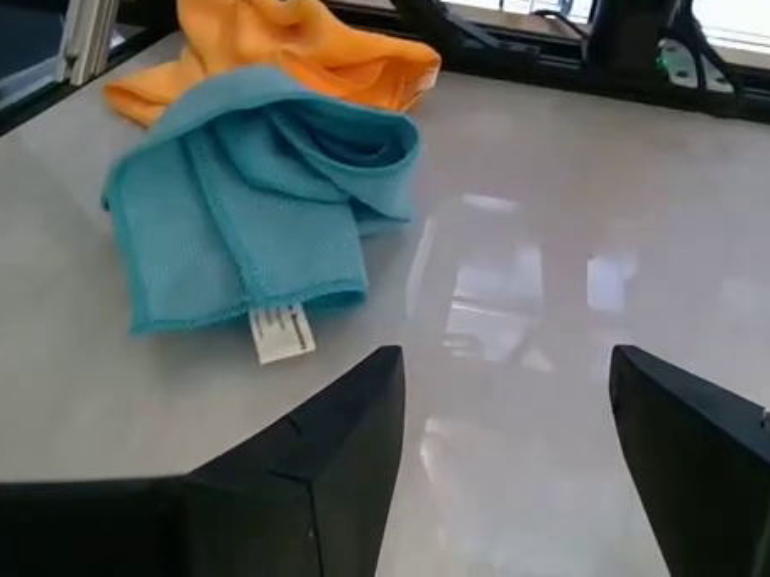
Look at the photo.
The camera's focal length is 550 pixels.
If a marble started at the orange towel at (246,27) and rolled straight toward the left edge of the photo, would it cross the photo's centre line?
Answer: No.
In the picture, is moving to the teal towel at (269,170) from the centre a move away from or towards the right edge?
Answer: Away from.
